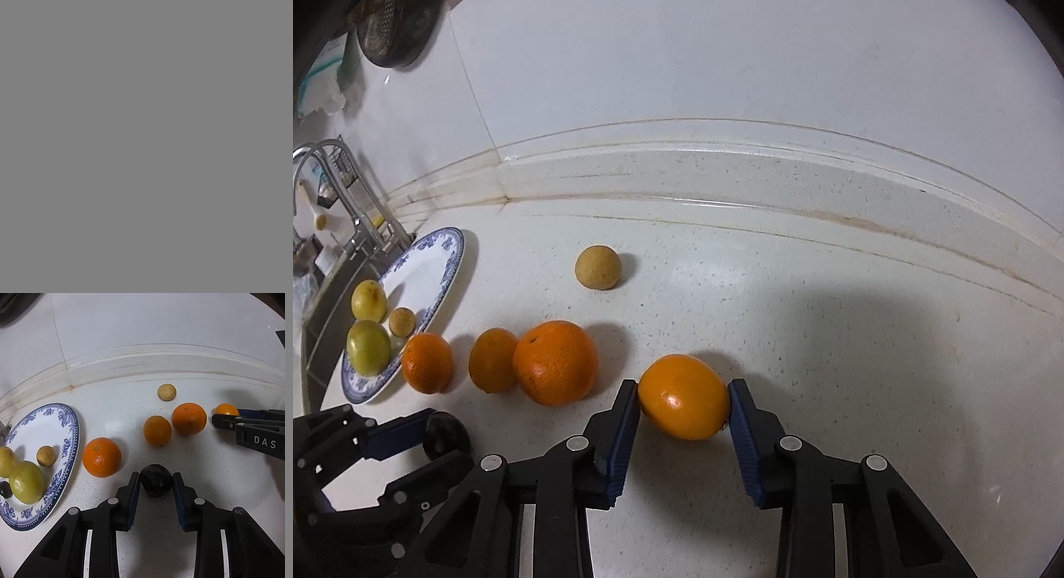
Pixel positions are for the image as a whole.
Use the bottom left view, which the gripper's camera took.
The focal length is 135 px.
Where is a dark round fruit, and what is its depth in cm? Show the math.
Location: (156, 480)
Edge pixels: (143, 487), (169, 472)
Span in pixels = √((169 - 143)² + (487 - 472)²) = 30 px
True span ≈ 2.6 cm
Depth = focal length × true span / span in pixels = 135 × 2.6 / 30 = 11.7 cm
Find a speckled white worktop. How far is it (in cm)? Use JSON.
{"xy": [201, 490], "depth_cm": 12.4}
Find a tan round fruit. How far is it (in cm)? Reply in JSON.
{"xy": [167, 392], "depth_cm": 18.4}
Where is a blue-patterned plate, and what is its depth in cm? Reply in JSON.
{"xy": [48, 422], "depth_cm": 16.9}
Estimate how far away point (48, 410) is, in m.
0.179
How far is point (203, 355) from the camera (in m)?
0.231
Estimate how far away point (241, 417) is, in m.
0.123
